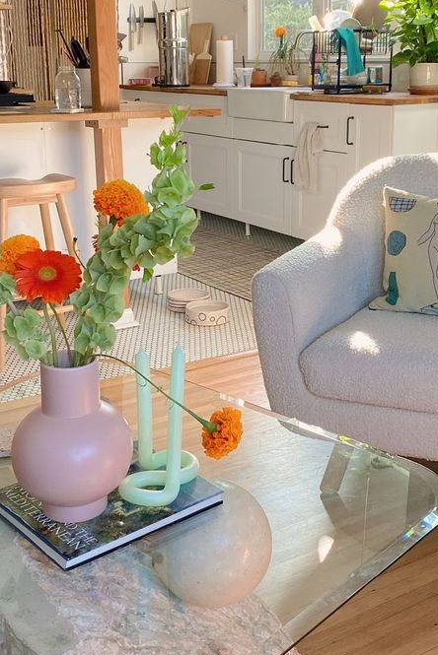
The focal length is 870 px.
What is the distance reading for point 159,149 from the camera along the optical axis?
42.2 inches

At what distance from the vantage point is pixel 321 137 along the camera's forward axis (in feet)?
14.4

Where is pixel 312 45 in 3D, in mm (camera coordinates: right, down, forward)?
(565, -1714, 5178)

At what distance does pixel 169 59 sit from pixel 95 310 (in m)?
4.79

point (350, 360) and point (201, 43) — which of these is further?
point (201, 43)

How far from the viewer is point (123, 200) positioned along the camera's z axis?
3.60ft

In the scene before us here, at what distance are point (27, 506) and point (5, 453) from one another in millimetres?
258

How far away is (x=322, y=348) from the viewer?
6.68 ft

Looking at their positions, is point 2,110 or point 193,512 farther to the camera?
point 2,110

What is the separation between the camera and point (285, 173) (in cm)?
471

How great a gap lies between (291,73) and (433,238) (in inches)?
143

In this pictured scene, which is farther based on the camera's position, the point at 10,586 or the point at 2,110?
the point at 2,110

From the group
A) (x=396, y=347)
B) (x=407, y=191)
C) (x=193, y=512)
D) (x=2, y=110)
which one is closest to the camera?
(x=193, y=512)

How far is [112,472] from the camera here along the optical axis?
1196 mm

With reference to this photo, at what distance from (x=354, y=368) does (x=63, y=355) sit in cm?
96

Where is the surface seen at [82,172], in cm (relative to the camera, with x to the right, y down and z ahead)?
(-57, -65, 365)

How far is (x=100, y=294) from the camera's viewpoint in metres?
1.15

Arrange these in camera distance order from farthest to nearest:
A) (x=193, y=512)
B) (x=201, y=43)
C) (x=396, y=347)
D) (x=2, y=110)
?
1. (x=201, y=43)
2. (x=2, y=110)
3. (x=396, y=347)
4. (x=193, y=512)

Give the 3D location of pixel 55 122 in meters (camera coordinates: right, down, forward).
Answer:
(-0.66, -0.84, 3.54)

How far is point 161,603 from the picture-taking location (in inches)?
44.6

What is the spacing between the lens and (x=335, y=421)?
6.74 ft

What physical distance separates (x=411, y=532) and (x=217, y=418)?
338 mm

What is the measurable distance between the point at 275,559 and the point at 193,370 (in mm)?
1859
